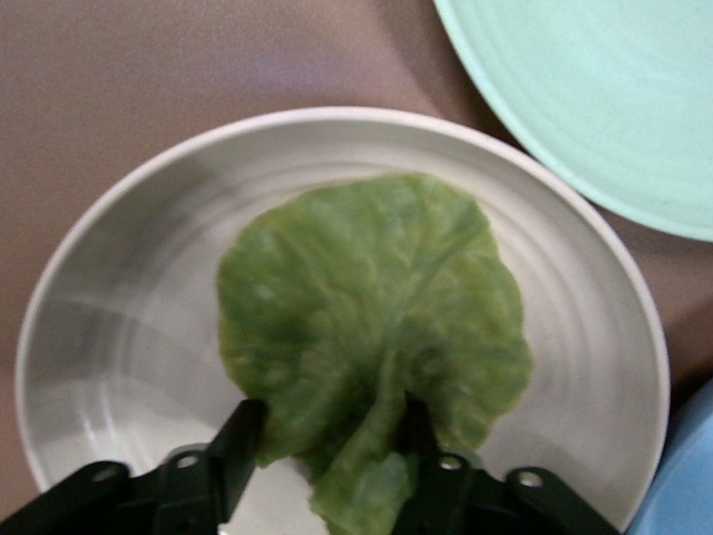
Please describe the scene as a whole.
A black two-fingered gripper reaches in from the bottom of the view around a piece of green lettuce, which is over an off-white dish. Part of a pale green dish is visible at the upper right, and part of a blue object appears at the lower right. The image is slightly blurry.

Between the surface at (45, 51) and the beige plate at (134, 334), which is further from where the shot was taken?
the beige plate at (134, 334)

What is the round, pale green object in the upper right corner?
A plate or similar dish

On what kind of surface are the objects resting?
The objects are resting on a plain brownish surface.

